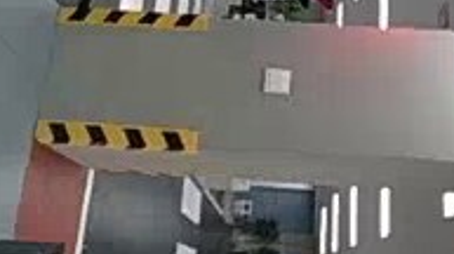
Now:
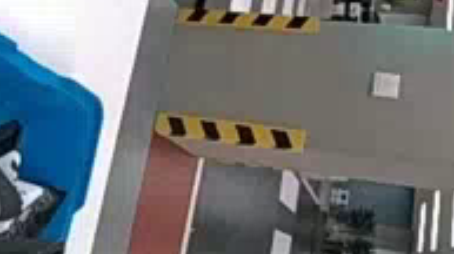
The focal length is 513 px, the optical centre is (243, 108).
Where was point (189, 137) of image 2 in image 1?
[73, 144]
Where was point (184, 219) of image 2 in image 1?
[74, 237]
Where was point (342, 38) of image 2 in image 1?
[231, 35]
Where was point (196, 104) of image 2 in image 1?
[82, 112]
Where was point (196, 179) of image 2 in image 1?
[86, 193]
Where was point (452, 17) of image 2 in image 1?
[341, 26]
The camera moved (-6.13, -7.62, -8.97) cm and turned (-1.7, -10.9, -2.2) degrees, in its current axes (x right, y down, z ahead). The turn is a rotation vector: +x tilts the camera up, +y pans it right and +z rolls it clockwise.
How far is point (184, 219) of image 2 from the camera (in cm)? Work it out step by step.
Same point in image 1: (74, 237)
Lens distortion: small
Without the rotation = (74, 237) rotated by (1.7, 10.9, 2.2) degrees = (173, 211)
Disparity in x = 173 - 184 = -11 px
Pixels from centre = 173 - 243 = -70 px
Depth = (focal length * move right - pixels from centre * move ahead) / disparity = (513 * (-6.13) - (-70) * (-8.97)) / (-11) = (-3144.69 - 627.9) / (-11) = -3772.59 / (-11) = 343.0 cm
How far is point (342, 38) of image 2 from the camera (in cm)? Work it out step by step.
Same point in image 1: (231, 35)
Lens distortion: small
Without the rotation = (231, 35) rotated by (1.7, 10.9, 2.2) degrees = (333, 20)
Disparity in y = 20 - 38 = -18 px
Pixels from centre = 20 - 108 = -88 px
Depth = (focal length * move down - pixels from centre * move ahead) / disparity = (513 * (-7.62) - (-88) * (-8.97)) / (-18) = (-3909.06 - 789.36) / (-18) = -4698.42 / (-18) = 261.0 cm
